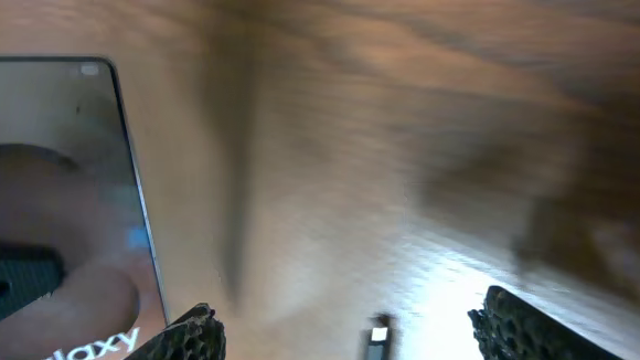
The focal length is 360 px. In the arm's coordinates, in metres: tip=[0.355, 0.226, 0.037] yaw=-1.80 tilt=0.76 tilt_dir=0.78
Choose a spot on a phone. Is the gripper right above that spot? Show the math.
Phone: pixel (77, 310)
Spot straight below the gripper: (421, 285)
Error right in the image ~ -0.122 m
Error up in the image ~ -0.018 m
Image right, in the arm's axes = (cos(yaw), sin(yaw)) = (cos(-1.80), sin(-1.80)) = (-0.227, -0.974)
Image up, in the arm's axes = (-sin(yaw), cos(yaw)) = (0.974, -0.227)
Move = error right * image right + error up * image up = -0.122 * (-0.227, -0.974) + (-0.018) * (0.974, -0.227) = (0.010, 0.123) m
New position = tip + move = (0.355, 0.226) + (0.010, 0.123) = (0.365, 0.349) m
Length of the move = sqrt(0.010**2 + 0.123**2) = 0.123 m
Lined up (within 0.02 m)? 0.123 >= 0.02, so no
